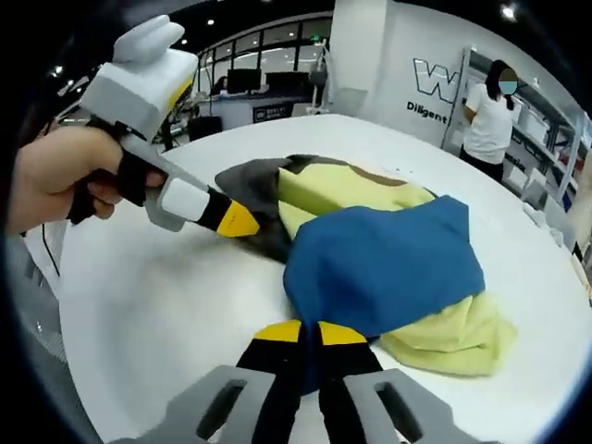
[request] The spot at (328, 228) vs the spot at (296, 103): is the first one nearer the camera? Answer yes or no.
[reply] Yes.
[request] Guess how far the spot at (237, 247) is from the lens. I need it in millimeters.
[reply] About 174 mm.
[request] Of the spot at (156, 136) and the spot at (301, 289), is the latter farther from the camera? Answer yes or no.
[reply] No.
